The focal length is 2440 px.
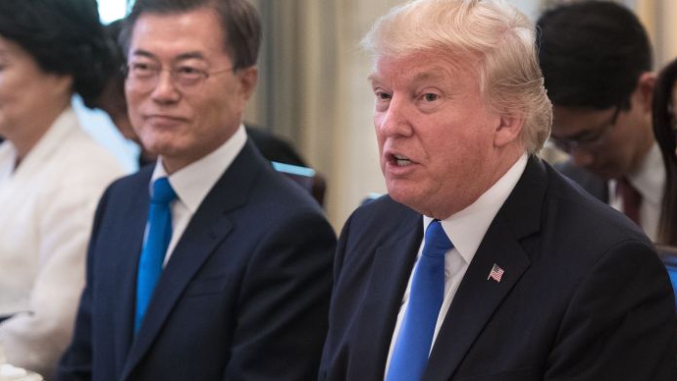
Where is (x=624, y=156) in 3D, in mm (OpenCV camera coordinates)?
(790, -93, 6747)

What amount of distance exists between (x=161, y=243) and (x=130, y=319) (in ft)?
0.71

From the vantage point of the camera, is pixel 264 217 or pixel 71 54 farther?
pixel 71 54

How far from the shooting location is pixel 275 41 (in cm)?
1085

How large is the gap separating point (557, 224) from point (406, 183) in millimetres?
278

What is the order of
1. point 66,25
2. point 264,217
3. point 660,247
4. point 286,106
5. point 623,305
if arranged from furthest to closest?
point 286,106 > point 66,25 > point 264,217 > point 660,247 > point 623,305

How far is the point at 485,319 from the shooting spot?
4.00 meters

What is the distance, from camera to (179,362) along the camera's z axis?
5420 millimetres

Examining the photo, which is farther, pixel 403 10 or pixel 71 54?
pixel 71 54

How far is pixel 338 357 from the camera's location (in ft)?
14.7

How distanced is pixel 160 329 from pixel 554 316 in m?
1.79

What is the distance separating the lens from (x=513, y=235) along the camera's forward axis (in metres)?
4.11

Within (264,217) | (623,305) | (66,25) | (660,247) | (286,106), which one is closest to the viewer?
(623,305)

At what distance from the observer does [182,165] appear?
5.84 m

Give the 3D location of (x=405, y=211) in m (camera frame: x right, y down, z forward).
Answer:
(0.13, 0.04, 4.74)

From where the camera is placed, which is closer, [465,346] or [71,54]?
[465,346]

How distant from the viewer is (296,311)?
5354 mm

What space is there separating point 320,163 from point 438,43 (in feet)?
22.7

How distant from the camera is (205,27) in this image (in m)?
5.83

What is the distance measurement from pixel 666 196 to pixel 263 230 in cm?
106

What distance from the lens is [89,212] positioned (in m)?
6.72

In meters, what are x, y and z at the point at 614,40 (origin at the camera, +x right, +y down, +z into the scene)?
(0.75, -0.41, 6.67)

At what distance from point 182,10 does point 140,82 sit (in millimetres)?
203
